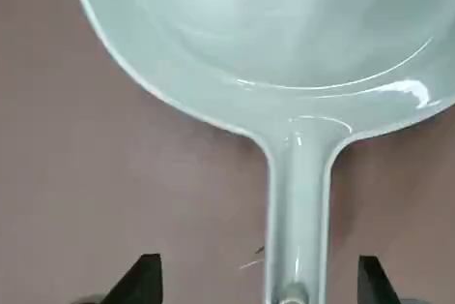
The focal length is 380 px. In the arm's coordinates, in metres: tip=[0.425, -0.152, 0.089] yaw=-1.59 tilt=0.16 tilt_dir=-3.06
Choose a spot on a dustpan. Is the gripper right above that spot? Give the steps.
Dustpan: at (299, 50)
Spot straight below the gripper: (263, 249)
Offset right in the image ≈ 0.019 m
Offset up in the image ≈ 0.082 m
Image right, in the arm's axes = (cos(yaw), sin(yaw)) = (cos(-1.59), sin(-1.59)) = (-0.019, -1.000)
Image up, in the arm's axes = (-sin(yaw), cos(yaw)) = (1.000, -0.019)
Move = offset right × image right + offset up × image up = 0.019 × (-0.019, -1.000) + 0.082 × (1.000, -0.019) = (0.082, -0.021) m
Target = tip + move = (0.425, -0.152) + (0.082, -0.021) = (0.507, -0.173) m
Length of the move = √(0.082² + (-0.021)²) = 0.085 m
Lined up (within 0.02 m)? 0.085 ≥ 0.02, so no
